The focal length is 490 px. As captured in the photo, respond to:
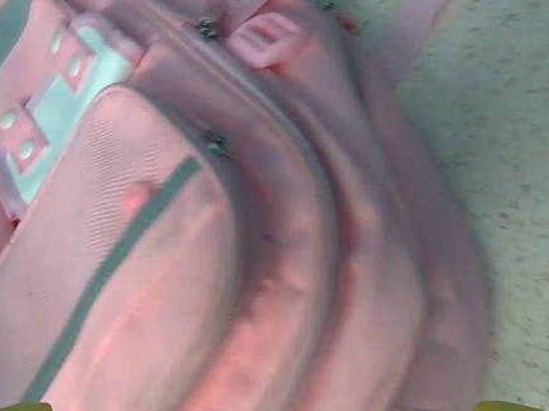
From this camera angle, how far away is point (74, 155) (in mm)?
242

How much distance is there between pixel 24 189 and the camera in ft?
0.940

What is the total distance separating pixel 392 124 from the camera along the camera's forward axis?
26.4 centimetres

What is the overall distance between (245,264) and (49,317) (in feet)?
0.390

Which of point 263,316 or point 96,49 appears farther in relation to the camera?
point 96,49

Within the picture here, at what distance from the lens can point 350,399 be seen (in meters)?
0.190

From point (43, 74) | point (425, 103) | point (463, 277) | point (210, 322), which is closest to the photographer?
point (210, 322)

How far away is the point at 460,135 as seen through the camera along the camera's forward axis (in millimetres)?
262

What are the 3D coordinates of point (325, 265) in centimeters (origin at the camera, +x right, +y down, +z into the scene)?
(2.0, 2.4, 19.1)

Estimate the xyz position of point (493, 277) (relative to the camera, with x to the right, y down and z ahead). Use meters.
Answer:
(0.105, 0.035, 0.237)

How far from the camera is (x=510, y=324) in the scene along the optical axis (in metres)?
0.228

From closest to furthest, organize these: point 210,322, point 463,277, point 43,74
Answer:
point 210,322 < point 463,277 < point 43,74

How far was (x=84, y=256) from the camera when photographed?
0.219 metres

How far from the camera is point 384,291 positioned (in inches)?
7.78

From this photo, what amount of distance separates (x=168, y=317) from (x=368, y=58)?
0.636 feet

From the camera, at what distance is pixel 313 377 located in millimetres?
188

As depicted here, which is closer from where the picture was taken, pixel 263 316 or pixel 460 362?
pixel 263 316

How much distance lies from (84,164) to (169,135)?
5.5 centimetres

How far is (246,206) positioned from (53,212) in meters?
0.116

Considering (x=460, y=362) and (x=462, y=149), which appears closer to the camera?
(x=460, y=362)

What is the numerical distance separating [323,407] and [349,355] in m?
0.023

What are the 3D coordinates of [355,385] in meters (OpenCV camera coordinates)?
(0.032, 0.071, 0.190)

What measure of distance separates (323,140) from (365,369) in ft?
0.336
